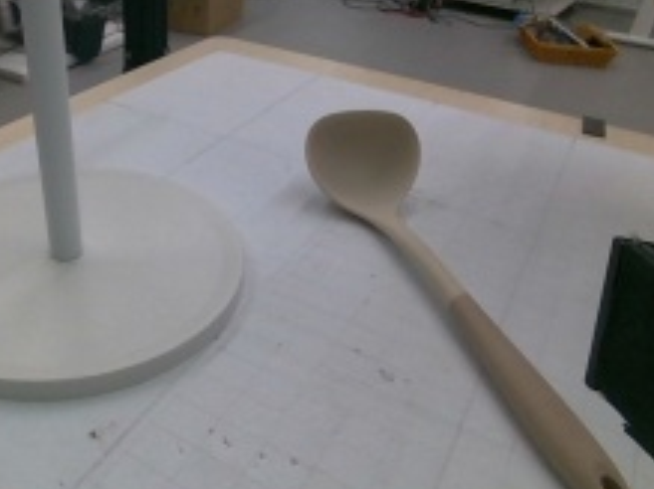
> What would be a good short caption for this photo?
A beige ladle on a white work table next to a round-based stand.
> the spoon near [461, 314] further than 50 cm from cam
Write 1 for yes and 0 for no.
0
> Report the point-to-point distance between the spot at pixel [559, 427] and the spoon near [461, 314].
Roughly 8.1 cm.
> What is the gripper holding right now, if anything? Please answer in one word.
Nothing
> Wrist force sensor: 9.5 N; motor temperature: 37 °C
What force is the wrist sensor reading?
9.5 N
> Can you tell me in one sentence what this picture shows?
A beige ladle with a brownish handle lies on a white-covered table beside a round white base with an upright pole, with a cluttered floor in the background.
